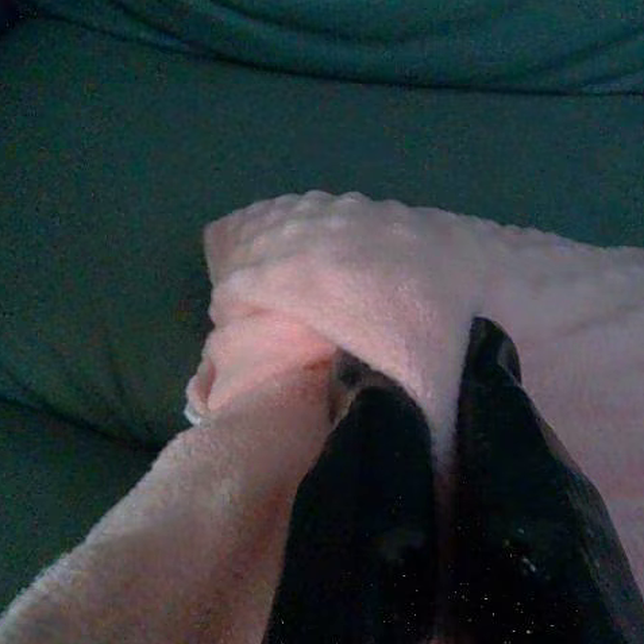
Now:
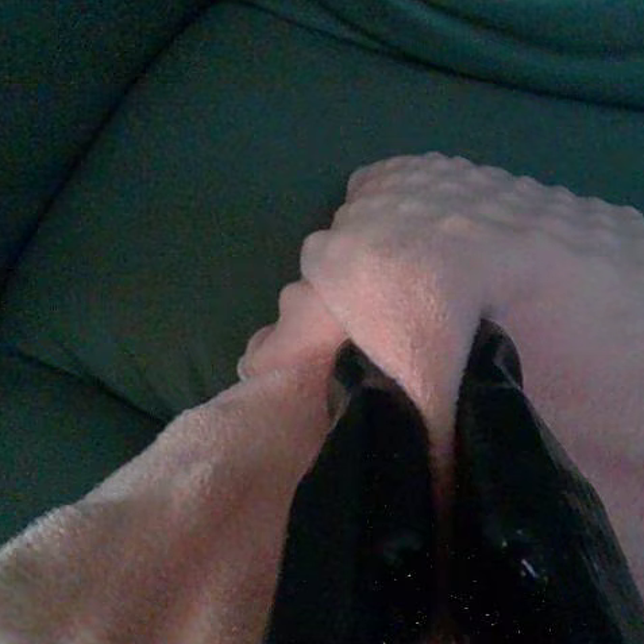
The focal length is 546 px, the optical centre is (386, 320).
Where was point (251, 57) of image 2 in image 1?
[61, 77]
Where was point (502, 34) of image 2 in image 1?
[286, 37]
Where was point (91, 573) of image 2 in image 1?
on the gripper
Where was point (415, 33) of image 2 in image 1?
[211, 43]
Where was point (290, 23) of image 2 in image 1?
[95, 45]
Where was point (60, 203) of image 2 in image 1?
out of view
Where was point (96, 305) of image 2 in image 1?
out of view
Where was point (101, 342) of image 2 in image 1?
out of view
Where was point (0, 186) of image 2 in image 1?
out of view
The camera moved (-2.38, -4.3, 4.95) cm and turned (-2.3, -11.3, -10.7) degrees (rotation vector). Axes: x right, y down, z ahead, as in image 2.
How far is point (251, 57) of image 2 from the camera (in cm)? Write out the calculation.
Match in image 1: (61, 77)
Lens distortion: small
Corrected for the turn = (61, 77) rotated by (2.3, 11.3, 10.7) degrees = (235, 28)
Parallax in y = 28 - 57 = -29 px
Pixels from centre = 28 - 320 = -292 px
Depth = (focal length * move down - pixels from centre * move ahead) / parallax = (546 * (-4.3) - (-292) * 4.95) / (-29) = (-2347.8 - (-1445.4)) / (-29) = -902.4 / (-29) = 31.1 cm
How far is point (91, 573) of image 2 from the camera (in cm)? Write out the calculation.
Match in image 1: it moves with the camera, so can't triangulate
Depth: about 6.4 cm
